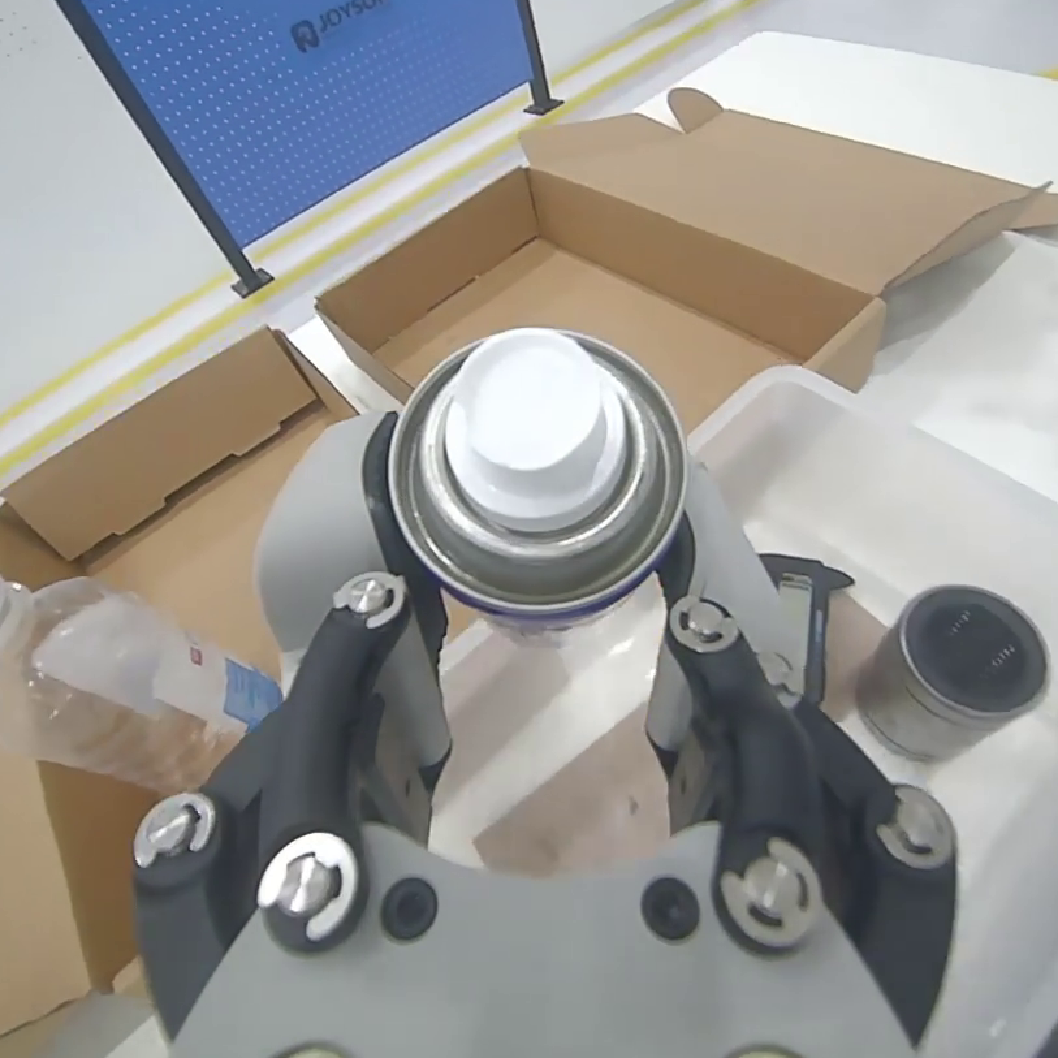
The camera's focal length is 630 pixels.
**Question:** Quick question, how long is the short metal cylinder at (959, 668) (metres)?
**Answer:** ~0.08 metres

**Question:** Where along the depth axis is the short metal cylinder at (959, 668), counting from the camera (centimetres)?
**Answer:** ~22 centimetres

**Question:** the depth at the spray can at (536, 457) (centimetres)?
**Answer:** ~9 centimetres

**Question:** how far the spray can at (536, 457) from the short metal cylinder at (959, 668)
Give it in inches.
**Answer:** ~8 inches

